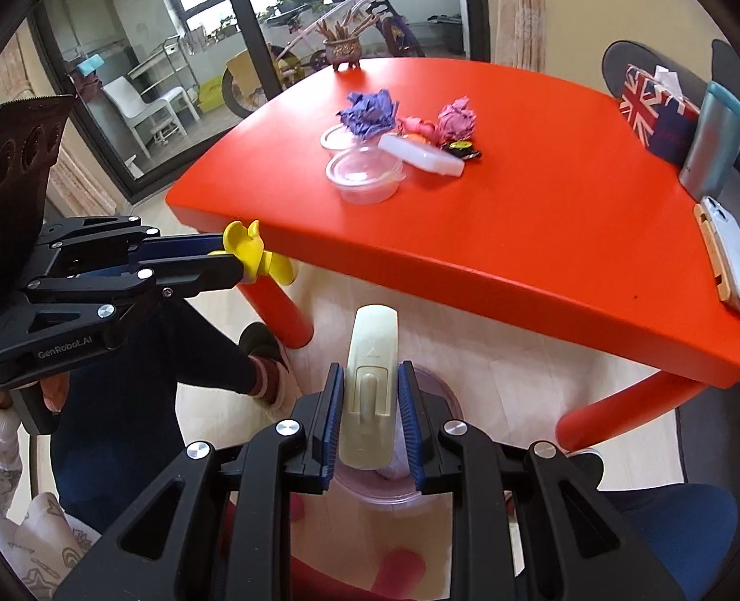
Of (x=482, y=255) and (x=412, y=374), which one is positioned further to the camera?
(x=482, y=255)

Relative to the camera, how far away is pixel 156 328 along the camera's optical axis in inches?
10.87

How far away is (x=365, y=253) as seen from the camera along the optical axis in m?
0.208

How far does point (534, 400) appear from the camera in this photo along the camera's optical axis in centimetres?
54.2

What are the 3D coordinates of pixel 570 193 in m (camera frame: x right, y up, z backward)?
(0.169, 0.091, -0.197)

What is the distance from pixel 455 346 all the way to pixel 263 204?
0.521 m

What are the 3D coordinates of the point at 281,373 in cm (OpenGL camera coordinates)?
(-18.3, -15.3, -58.6)

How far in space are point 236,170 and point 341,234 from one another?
0.196 metres

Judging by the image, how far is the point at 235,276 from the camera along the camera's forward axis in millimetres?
134

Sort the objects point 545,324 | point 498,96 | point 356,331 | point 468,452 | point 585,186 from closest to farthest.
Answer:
point 468,452 → point 356,331 → point 545,324 → point 585,186 → point 498,96

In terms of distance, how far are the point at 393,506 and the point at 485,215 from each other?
550 millimetres

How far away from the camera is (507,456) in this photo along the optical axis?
0.230 feet

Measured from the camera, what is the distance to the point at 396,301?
28.56 inches

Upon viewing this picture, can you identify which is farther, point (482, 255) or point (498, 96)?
point (498, 96)

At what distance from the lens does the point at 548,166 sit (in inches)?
8.61

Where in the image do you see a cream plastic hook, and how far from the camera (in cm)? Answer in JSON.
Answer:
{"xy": [370, 387], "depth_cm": 11.8}

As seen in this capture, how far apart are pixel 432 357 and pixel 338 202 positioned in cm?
48.4

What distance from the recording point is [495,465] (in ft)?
0.204
